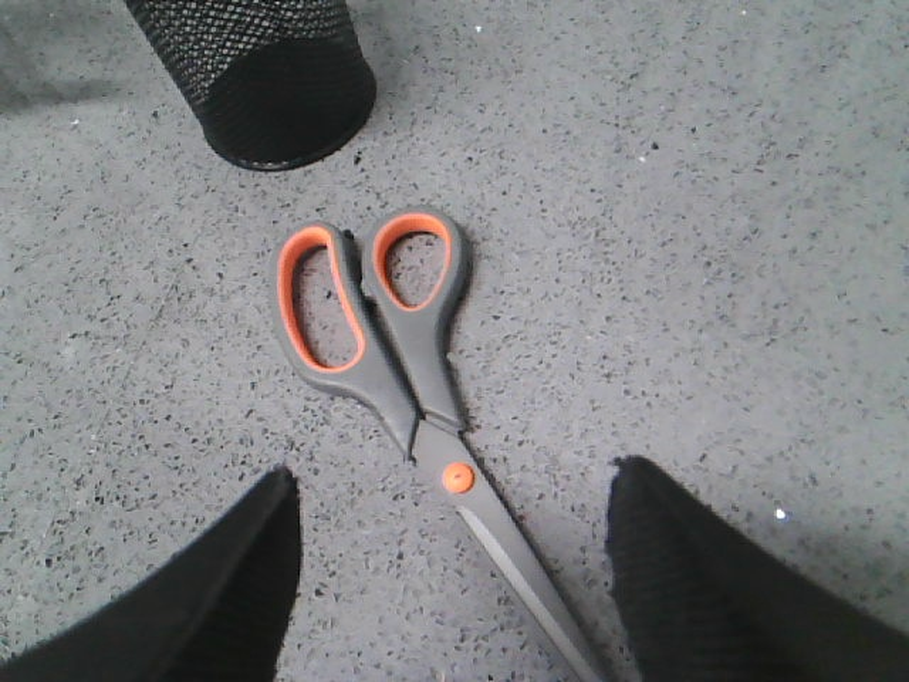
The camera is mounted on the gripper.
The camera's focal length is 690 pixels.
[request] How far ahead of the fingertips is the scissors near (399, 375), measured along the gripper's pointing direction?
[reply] 4.8 inches
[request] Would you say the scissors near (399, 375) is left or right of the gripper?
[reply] left
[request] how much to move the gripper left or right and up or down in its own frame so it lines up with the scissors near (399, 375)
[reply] 0.8 inches to the left, 1.2 inches down
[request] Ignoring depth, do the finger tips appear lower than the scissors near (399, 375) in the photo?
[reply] yes
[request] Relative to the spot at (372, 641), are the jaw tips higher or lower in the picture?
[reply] higher
